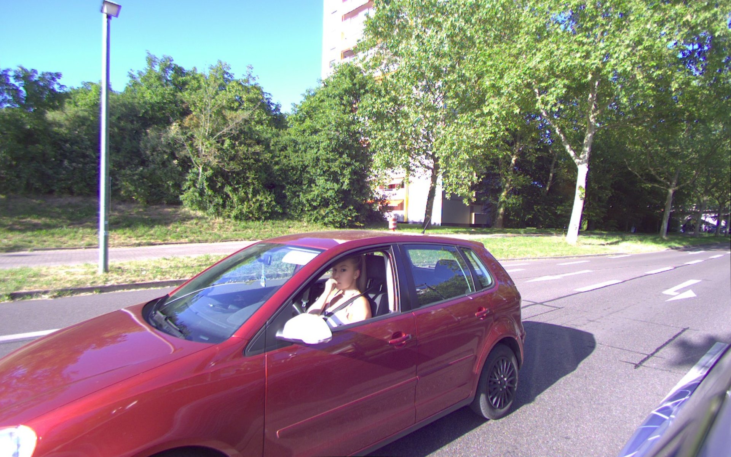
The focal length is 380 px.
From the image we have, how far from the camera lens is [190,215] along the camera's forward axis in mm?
18456

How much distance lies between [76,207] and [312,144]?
40.4 feet

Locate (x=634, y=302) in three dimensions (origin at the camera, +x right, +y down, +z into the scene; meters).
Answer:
(5.56, 1.52, 7.67)

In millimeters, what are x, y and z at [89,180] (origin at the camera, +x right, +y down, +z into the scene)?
(-12975, -2014, 18109)

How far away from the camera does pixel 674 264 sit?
15.1 metres

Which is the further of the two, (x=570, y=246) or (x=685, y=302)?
(x=570, y=246)

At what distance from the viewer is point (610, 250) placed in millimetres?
20526

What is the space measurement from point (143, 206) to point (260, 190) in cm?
573

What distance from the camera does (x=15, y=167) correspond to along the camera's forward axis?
1698cm

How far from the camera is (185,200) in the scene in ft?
62.0

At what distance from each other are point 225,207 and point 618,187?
49261mm

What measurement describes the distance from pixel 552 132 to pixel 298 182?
18966mm

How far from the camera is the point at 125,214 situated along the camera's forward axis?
1723 centimetres

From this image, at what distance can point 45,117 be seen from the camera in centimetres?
2029

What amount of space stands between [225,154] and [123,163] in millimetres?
4824

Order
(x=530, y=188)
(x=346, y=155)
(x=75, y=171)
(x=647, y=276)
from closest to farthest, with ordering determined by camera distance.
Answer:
(x=647, y=276), (x=75, y=171), (x=346, y=155), (x=530, y=188)

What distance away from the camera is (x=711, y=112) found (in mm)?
19144

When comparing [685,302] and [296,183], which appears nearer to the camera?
[685,302]

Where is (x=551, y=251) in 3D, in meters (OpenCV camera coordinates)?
(9.30, 1.30, 18.40)

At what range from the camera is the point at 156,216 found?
58.0ft

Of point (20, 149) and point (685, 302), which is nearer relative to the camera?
point (685, 302)

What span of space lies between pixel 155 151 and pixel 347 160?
10.3 meters

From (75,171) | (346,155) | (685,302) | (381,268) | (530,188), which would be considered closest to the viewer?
(381,268)
